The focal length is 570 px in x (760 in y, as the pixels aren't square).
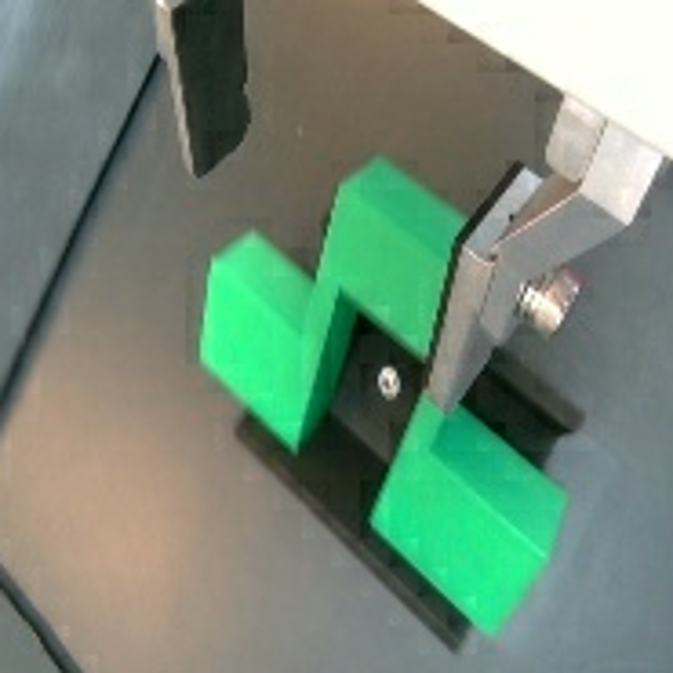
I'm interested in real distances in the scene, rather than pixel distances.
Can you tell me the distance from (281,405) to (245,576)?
8.2 cm

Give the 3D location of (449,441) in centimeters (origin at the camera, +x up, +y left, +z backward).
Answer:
(-3.1, -4.4, -22.4)

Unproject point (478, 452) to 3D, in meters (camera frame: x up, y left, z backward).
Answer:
(-0.034, -0.055, -0.226)

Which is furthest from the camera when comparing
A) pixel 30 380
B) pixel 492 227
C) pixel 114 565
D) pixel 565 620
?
pixel 30 380

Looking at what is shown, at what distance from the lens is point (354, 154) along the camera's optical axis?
300 mm

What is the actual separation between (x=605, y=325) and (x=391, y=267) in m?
0.12

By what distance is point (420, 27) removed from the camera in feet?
0.98

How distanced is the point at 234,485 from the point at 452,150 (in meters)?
0.17

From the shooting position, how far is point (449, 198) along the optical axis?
0.29 meters

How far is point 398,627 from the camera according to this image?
270 mm

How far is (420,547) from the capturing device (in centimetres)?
23.6

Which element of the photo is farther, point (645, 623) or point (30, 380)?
point (30, 380)

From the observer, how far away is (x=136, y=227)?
1.066ft

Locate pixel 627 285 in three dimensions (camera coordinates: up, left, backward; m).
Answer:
(0.017, -0.130, -0.264)

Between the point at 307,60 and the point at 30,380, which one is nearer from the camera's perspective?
the point at 307,60

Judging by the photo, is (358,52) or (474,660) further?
(358,52)

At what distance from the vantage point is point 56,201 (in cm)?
31.9

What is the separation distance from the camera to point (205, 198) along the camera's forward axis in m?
0.32

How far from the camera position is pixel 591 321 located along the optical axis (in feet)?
0.87

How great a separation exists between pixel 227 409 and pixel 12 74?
0.592 ft

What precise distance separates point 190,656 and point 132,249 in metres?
0.17

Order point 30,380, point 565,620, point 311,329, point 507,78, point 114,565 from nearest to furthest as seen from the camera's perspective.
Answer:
1. point 311,329
2. point 565,620
3. point 507,78
4. point 114,565
5. point 30,380

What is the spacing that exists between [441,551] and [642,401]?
0.343ft
